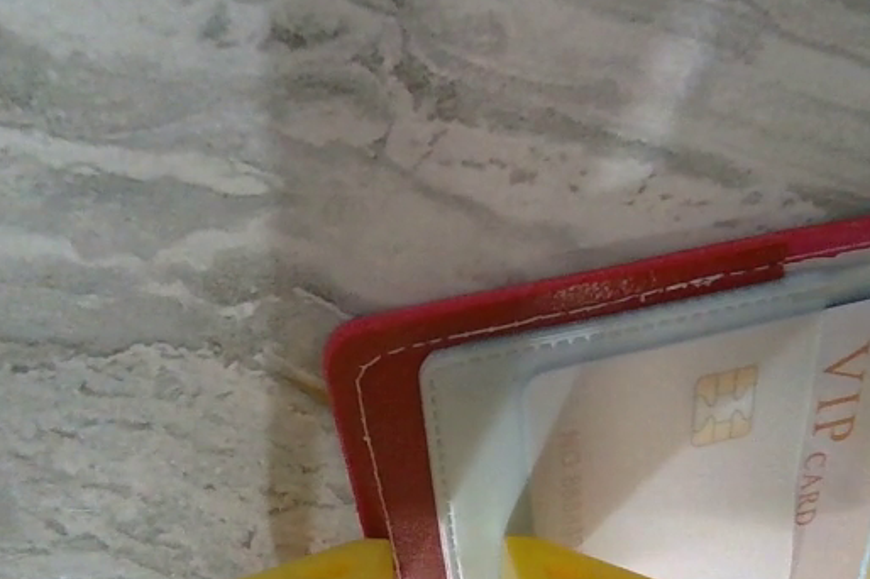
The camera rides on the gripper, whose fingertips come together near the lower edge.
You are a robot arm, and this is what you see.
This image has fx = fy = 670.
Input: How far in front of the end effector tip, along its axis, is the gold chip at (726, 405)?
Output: About 0.7cm along the axis.
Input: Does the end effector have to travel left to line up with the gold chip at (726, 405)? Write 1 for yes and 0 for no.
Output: 0
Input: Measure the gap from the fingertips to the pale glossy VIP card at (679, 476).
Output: It's 3.6cm.
